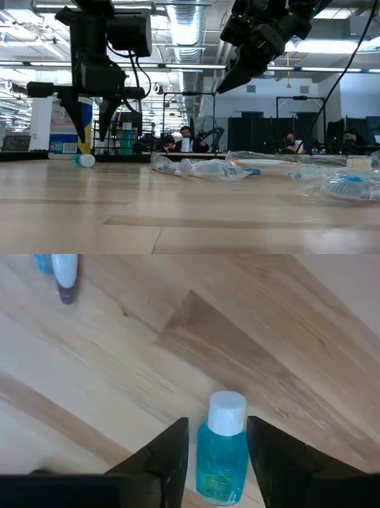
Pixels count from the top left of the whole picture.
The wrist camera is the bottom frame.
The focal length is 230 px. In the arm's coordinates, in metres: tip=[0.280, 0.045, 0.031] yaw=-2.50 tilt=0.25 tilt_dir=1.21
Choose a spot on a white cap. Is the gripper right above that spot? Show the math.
White cap: at (226, 413)
Where the gripper would land: (229, 382)
Gap right in the picture ≈ 0.001 m
Gap up in the picture ≈ -0.011 m
Picture right, in the arm's axes = (cos(yaw), sin(yaw)) = (cos(-2.50), sin(-2.50)) = (-0.801, -0.598)
Picture up, in the arm's axes = (-sin(yaw), cos(yaw)) = (0.598, -0.801)
Move = gap right · picture right + gap up · picture up = 0.001 · (-0.801, -0.598) + (-0.011) · (0.598, -0.801) = (-0.007, 0.008) m
Goal = tip + move = (0.280, 0.045) + (-0.007, 0.008) = (0.273, 0.053) m
Distance to move = √((-0.007)² + 0.008²) = 0.011 m
Lined up (within 0.02 m)? 0.011 < 0.02, so yes
